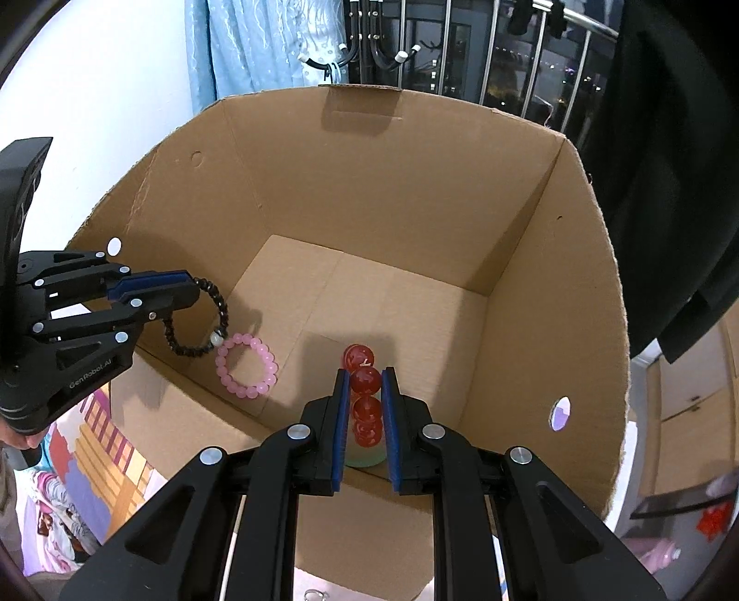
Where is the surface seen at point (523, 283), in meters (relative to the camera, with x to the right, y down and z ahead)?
(0.122, -0.020, 0.192)

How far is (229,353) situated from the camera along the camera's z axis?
28.8cm

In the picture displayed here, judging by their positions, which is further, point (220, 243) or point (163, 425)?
point (220, 243)

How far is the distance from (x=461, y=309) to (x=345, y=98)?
9.56 inches

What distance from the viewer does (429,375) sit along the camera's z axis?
27.2 cm

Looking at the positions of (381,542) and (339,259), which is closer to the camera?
(381,542)

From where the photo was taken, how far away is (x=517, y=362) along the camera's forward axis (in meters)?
0.160

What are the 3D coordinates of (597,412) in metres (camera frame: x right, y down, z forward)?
(0.076, 0.033, 0.065)

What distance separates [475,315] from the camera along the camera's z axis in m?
0.300

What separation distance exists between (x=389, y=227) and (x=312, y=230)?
107mm

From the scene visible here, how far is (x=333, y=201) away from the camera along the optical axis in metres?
0.283

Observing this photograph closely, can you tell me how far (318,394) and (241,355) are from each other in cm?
9.7

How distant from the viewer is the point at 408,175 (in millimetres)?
222

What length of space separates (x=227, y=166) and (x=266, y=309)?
0.557 feet

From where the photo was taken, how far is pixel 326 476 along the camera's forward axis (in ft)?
0.211

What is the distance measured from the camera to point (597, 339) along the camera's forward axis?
7.9 cm

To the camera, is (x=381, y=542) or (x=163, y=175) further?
(x=163, y=175)
